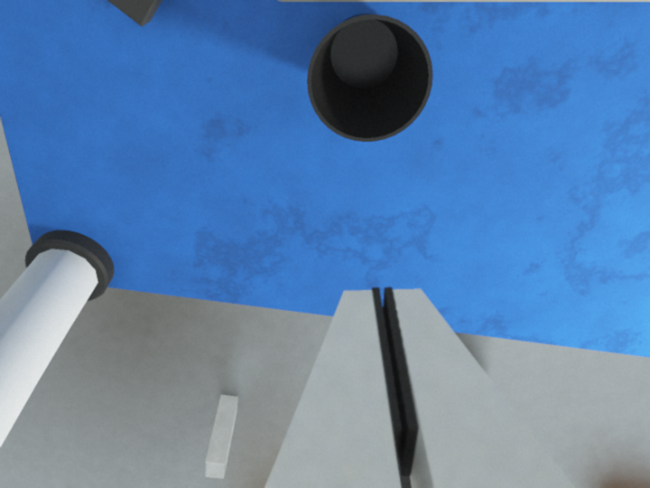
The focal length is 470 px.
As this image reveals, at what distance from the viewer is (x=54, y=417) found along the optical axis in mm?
1813

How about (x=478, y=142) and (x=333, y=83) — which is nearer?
(x=333, y=83)

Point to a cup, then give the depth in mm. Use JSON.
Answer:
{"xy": [369, 78], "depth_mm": 412}

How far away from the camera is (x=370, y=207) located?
49.4 cm

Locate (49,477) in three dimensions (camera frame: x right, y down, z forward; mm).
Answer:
(-1216, 1029, 2078)

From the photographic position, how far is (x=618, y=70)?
0.409 m

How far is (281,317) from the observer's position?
1482 millimetres

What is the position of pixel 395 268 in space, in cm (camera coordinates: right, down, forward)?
(8.1, 2.9, 54.1)

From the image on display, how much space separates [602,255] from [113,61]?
1.757 feet

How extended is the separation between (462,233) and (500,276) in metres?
0.081

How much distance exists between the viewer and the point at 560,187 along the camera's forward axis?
47.6 centimetres

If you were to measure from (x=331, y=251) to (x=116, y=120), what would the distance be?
0.254 meters

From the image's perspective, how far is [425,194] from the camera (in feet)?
1.587

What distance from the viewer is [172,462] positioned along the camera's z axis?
6.517 ft

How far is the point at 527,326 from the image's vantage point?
1.939 feet

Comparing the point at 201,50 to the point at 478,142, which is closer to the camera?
the point at 201,50

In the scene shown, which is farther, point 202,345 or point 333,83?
point 202,345

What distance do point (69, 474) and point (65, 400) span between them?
548 millimetres
